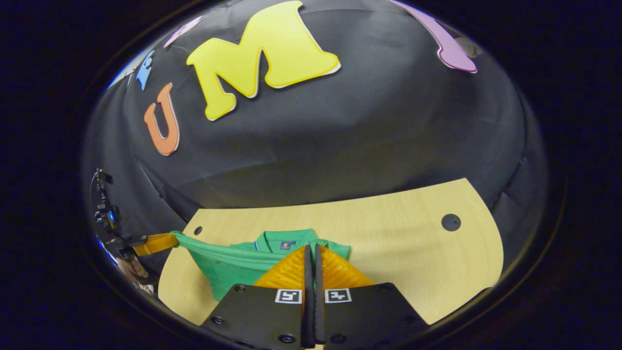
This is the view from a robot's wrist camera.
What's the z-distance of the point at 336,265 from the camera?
9.8cm
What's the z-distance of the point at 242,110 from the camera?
29.2cm
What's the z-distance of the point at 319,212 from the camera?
42.1cm
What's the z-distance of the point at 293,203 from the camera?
46.6cm
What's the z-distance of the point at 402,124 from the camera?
25.6cm
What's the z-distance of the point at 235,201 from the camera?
49.8cm
